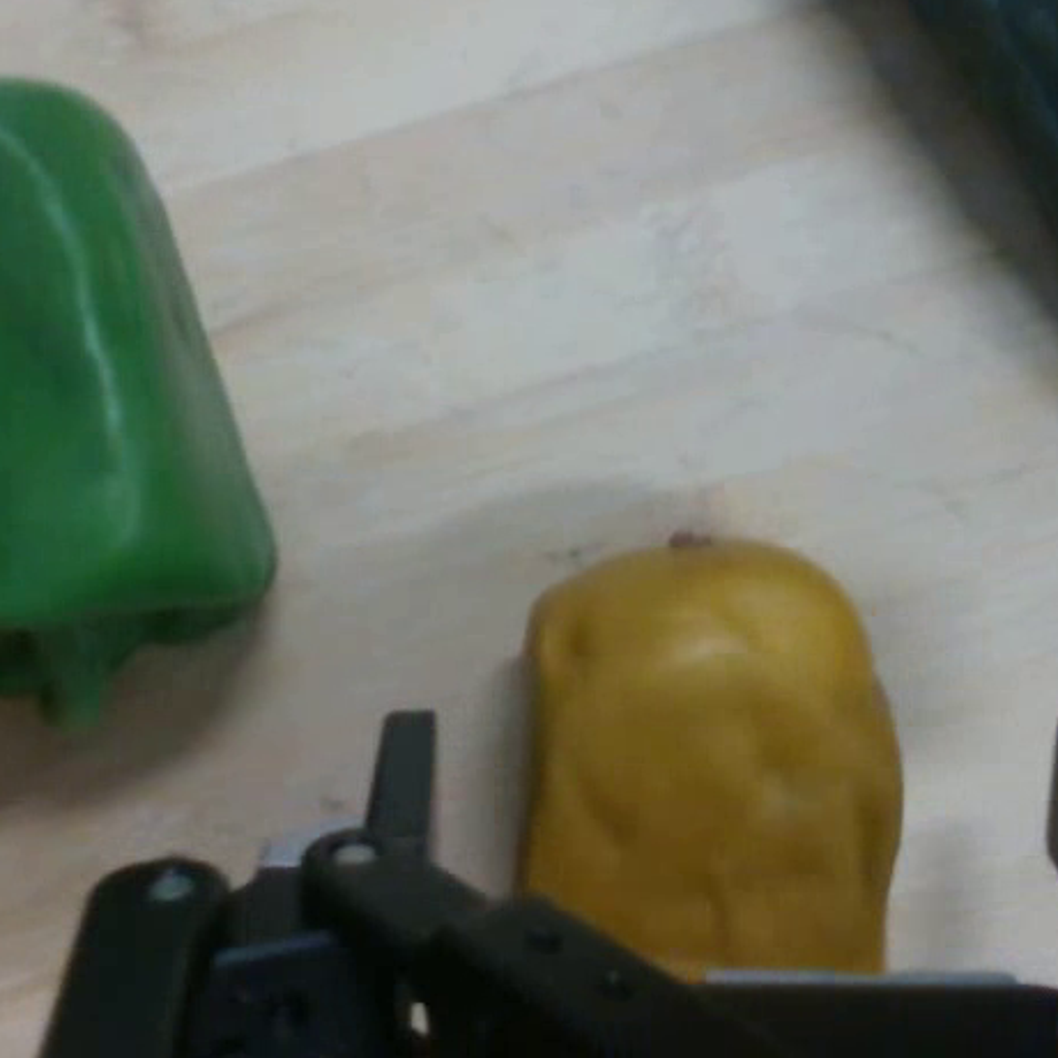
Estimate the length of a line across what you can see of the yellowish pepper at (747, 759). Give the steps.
Physical size ≈ 4.8 cm
Edges: (534, 759), (898, 759)
Size in pixels = 898 - 534 = 364 px
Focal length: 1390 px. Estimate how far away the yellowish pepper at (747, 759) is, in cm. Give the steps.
Depth = focal length * physical size / size in pixels = 1390 * 4.8 / 364 = 18.3 cm
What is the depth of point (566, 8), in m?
0.23
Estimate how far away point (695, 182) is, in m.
0.23
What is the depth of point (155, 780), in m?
0.23
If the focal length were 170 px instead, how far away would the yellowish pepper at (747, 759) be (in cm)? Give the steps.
Depth = focal length * physical size / size in pixels = 170 * 4.8 / 364 = 2.2 cm
